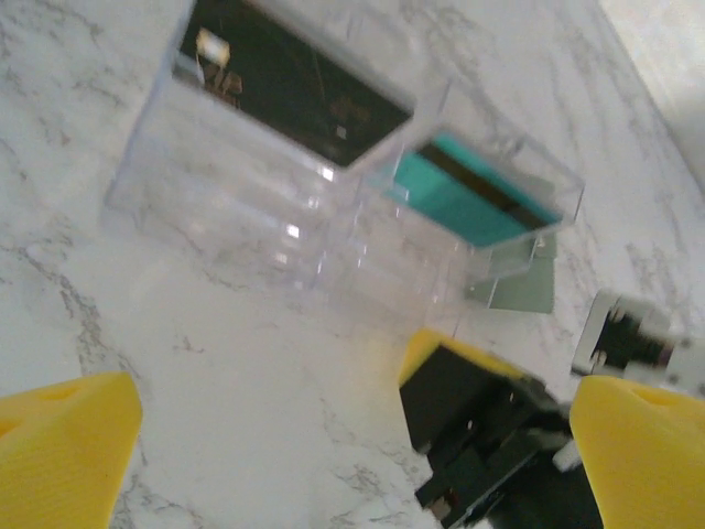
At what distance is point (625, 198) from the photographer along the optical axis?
43.0cm

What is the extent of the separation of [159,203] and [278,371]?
10.8cm

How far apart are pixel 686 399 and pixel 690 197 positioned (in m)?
0.56

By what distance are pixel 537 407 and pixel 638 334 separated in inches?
2.04

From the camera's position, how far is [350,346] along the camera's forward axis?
261mm

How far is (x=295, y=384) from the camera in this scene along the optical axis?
242 mm

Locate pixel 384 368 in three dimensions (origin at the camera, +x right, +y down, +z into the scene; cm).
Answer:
(2.1, 6.7, 27.3)

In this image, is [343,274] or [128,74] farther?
[343,274]

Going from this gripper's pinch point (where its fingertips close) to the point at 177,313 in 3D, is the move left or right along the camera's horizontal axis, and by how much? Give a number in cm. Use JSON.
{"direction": "left", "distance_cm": 8.7}

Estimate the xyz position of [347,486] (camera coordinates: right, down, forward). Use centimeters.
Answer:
(-0.2, 13.3, 25.4)

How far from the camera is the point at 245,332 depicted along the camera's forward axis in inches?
9.04

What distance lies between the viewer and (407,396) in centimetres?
23.2

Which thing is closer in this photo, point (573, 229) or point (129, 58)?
point (129, 58)

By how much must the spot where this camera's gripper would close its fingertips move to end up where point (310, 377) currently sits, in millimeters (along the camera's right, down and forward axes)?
(-24, 36, 151)

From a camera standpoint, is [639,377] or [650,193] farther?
[650,193]

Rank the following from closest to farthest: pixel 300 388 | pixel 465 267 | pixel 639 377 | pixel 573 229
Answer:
pixel 639 377 → pixel 300 388 → pixel 465 267 → pixel 573 229

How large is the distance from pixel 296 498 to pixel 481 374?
12.6 centimetres

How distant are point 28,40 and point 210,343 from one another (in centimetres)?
15.9

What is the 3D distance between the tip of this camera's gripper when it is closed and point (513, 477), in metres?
0.12

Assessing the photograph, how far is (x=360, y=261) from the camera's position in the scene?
268 mm

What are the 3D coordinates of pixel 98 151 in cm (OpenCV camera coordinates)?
(-11.8, -5.2, 20.0)

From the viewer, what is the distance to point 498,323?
32.7cm

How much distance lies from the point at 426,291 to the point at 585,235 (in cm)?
19.5

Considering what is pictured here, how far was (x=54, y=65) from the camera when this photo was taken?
0.633ft

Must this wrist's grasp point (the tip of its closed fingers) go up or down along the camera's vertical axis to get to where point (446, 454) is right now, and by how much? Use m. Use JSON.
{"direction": "down", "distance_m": 0.064}

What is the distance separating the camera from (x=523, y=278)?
31.5cm

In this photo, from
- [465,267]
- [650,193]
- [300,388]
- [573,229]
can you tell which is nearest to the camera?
[300,388]
